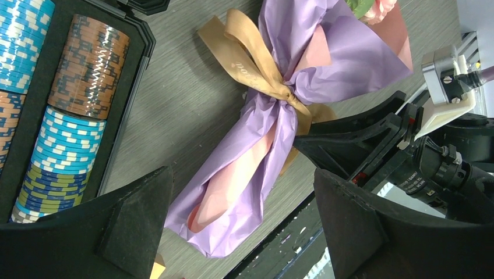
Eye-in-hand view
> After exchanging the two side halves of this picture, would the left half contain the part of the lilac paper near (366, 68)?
yes
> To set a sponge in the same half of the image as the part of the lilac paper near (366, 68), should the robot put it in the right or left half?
right
